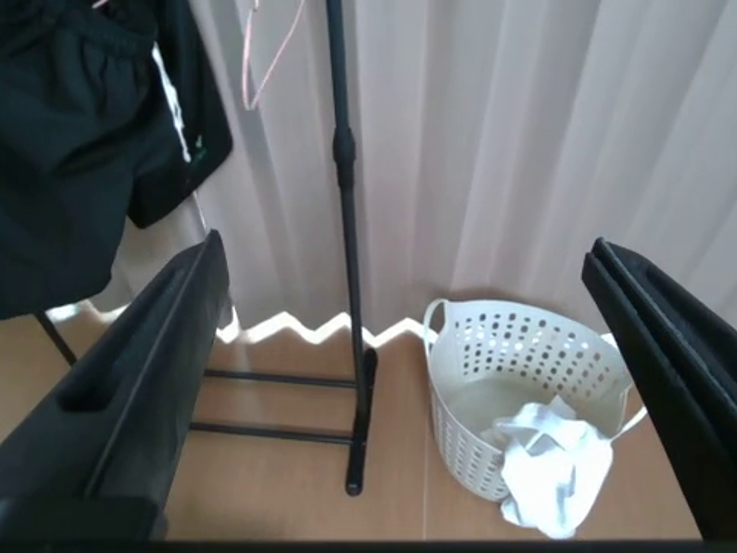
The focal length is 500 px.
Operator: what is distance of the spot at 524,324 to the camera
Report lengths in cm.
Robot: The depth is 118.1 centimetres.
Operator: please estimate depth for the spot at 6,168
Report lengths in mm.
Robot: About 642 millimetres.
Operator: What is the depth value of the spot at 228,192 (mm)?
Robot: I'd estimate 1154 millimetres.
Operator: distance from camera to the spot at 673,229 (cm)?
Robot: 110.1 centimetres, roughly.
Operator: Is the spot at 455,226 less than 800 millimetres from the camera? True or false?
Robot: False
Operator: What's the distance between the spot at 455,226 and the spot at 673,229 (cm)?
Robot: Straight line: 48.5 centimetres.
